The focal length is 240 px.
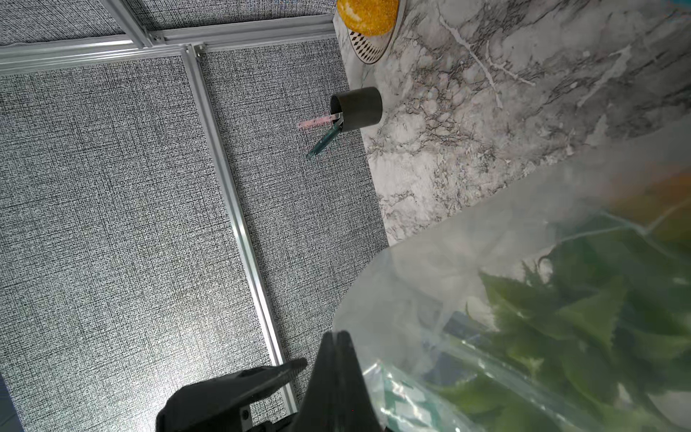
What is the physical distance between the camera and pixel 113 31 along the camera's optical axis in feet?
1.833

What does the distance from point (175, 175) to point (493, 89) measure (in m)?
0.696

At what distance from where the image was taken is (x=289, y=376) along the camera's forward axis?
18.9 centimetres

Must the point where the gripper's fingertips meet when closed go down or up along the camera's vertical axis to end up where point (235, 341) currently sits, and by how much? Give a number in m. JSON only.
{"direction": "down", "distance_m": 0.288}

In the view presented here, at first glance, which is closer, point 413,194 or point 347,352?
point 347,352

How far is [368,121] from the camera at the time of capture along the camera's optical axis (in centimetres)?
55.4

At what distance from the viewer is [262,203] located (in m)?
0.683

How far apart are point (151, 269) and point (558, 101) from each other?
2.700ft

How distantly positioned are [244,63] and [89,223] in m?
0.538

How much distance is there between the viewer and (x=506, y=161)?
0.310 m

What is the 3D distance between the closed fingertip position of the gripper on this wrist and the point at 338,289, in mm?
670

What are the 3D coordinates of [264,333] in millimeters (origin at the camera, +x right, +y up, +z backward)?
(-202, -323, -672)

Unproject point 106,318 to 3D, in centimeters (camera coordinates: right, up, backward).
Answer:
(-55.9, -24.7, -58.5)

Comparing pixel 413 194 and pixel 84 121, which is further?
pixel 84 121

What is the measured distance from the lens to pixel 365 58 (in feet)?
1.619

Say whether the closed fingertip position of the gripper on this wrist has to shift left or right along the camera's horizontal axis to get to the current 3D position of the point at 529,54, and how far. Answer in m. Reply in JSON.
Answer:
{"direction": "right", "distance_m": 0.205}

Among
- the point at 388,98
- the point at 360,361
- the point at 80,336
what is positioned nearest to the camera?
the point at 360,361

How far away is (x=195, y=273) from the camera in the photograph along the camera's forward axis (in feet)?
2.096

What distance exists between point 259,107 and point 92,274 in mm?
564

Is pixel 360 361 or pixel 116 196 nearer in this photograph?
pixel 360 361

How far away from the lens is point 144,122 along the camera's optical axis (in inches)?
23.78

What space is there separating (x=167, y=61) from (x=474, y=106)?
71.9 cm

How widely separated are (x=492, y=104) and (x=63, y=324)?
95.3 cm

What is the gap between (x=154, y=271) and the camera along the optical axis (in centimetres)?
61.3

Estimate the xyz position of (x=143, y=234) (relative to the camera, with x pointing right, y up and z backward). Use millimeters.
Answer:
(-487, -60, -607)

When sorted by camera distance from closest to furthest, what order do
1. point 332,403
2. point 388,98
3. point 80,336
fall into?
1. point 332,403
2. point 388,98
3. point 80,336

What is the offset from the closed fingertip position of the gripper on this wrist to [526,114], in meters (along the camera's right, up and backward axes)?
(0.215, 0.151, -0.179)
